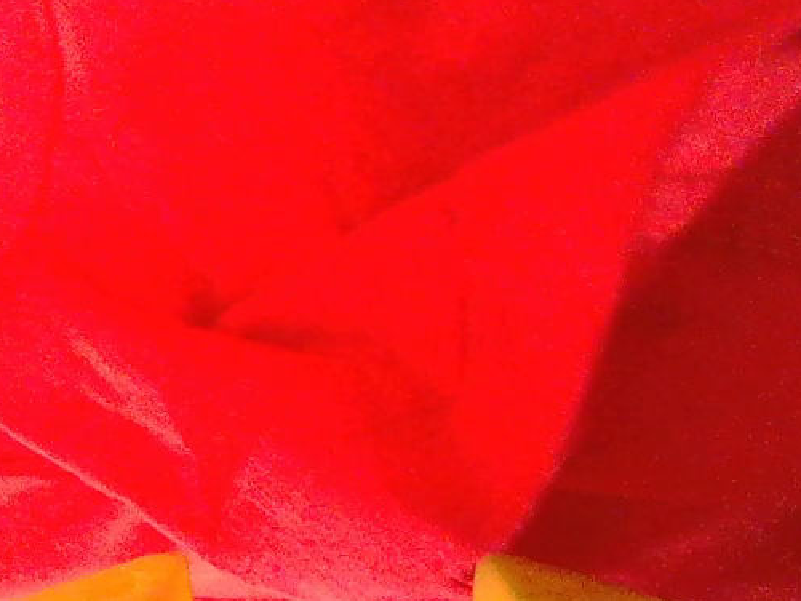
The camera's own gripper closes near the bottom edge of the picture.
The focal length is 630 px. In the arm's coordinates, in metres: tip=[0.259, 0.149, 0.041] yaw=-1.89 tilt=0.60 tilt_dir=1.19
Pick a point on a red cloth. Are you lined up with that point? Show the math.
Red cloth: pixel (328, 283)
Going straight down, the gripper lands at: (368, 541)
Offset right in the image ≈ -0.016 m
Offset up in the image ≈ 0.037 m
Image right, in the arm's axes = (cos(yaw), sin(yaw)) = (cos(-1.89), sin(-1.89)) = (-0.314, -0.949)
Image up, in the arm's axes = (-sin(yaw), cos(yaw)) = (0.949, -0.314)
Move = offset right × image right + offset up × image up = -0.016 × (-0.314, -0.949) + 0.037 × (0.949, -0.314) = (0.040, 0.004) m
Target = tip + move = (0.259, 0.149) + (0.040, 0.004) = (0.299, 0.153) m
Distance to move = √(0.040² + 0.004²) = 0.040 m
Lined up (within 0.02 m)? 0.040 ≥ 0.02, so no
